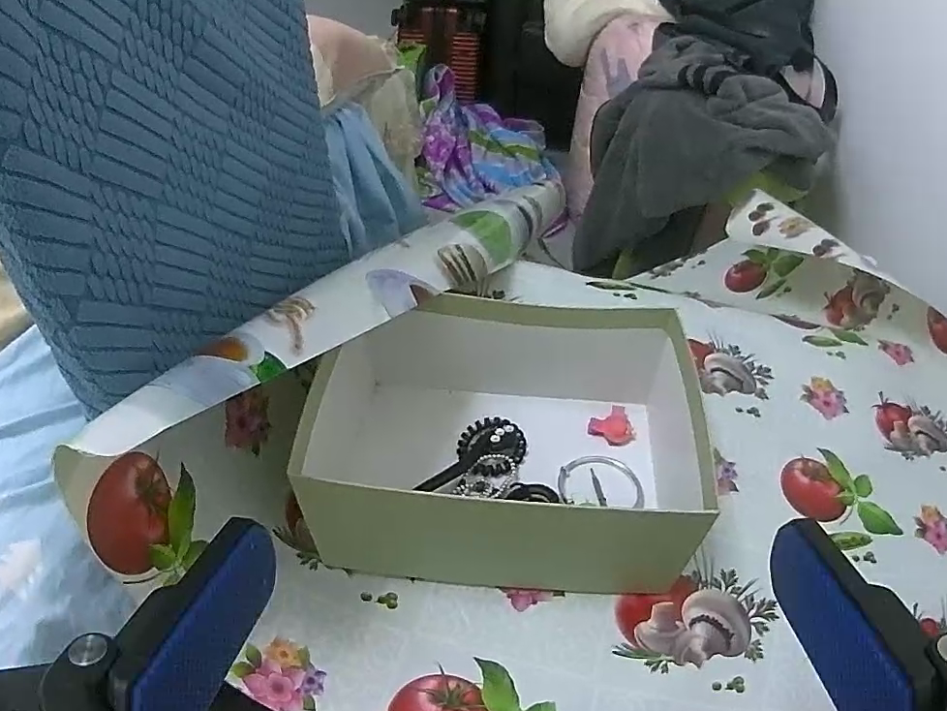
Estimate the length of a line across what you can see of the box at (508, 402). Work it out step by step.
Real size ≈ 20.0 cm
Endpoints: (497, 585), (515, 303)
Size in pixels = √((515 - 497)² + (585 - 303)²) = 283 px
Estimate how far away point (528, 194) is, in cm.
80.1
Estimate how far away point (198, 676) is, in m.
0.075
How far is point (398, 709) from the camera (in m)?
0.315
